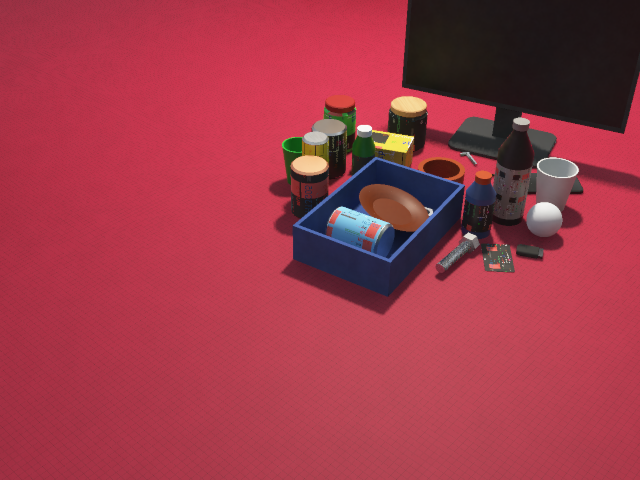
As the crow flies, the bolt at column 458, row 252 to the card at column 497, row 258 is 0.08 m.
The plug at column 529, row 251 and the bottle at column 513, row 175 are 0.15 m apart.
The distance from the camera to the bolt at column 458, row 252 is 1.48 m.
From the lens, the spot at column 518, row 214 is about 1.58 m away.
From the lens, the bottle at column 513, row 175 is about 1.52 m away.
